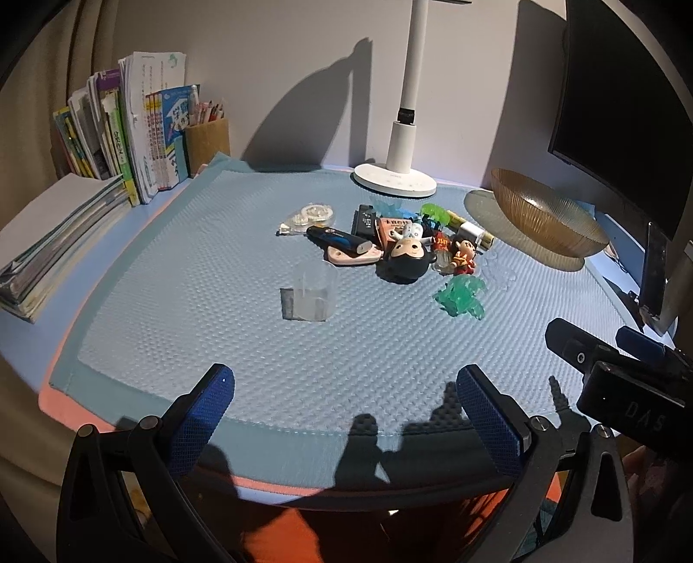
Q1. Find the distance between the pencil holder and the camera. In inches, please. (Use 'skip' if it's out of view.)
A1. 16.4

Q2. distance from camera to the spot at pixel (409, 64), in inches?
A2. 13.2

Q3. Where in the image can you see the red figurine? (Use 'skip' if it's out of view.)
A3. (464, 257)

